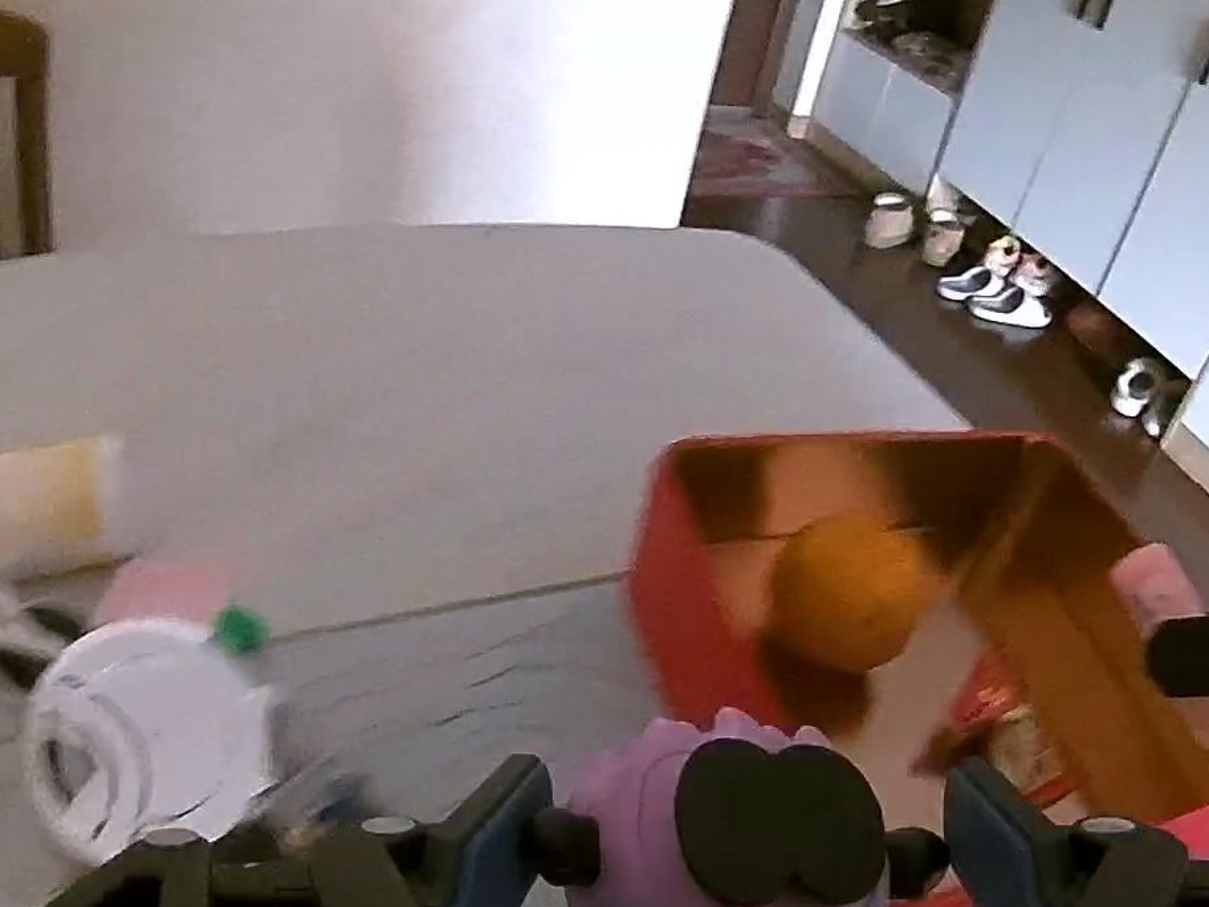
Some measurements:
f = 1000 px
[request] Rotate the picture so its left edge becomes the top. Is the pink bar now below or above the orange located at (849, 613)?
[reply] Below.
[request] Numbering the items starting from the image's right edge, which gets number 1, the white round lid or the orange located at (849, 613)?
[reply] The orange.
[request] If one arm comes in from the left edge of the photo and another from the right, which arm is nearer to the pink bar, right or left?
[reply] Right.
